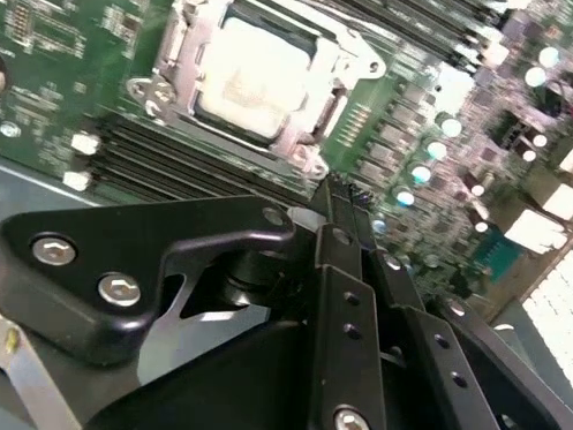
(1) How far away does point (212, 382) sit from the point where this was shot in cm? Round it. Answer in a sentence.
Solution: Its depth is about 7 centimetres.
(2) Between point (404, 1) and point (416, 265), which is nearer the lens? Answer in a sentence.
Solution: Point (404, 1) is in front.
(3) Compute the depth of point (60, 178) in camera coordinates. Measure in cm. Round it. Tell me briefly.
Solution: Around 24 centimetres.
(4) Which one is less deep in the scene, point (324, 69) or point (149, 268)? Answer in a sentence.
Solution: It's point (149, 268).
